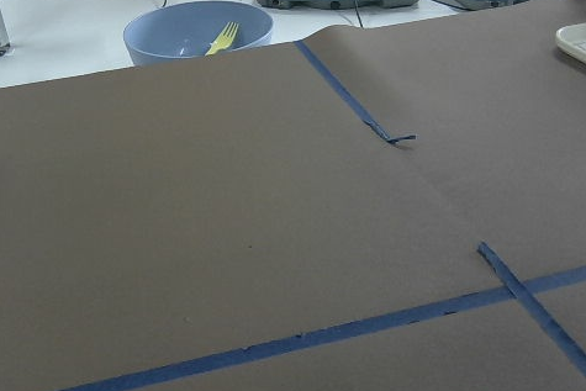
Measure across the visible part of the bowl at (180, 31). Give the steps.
True span ≈ 17.6 cm
Opposite edges: (125, 39), (270, 18)
Apparent span = √((270 - 125)² + (39 - 18)²) = 147 px
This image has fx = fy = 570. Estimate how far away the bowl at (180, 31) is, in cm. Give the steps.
Depth = focal length · true span / apparent span = 570 · 17.6 / 147 = 68.2 cm
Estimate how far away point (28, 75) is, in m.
0.81
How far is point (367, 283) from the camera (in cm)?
34.8
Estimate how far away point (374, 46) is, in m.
0.51
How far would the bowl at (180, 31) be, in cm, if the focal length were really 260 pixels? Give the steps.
Depth = focal length · true span / apparent span = 260 · 17.6 / 147 = 31.1 cm
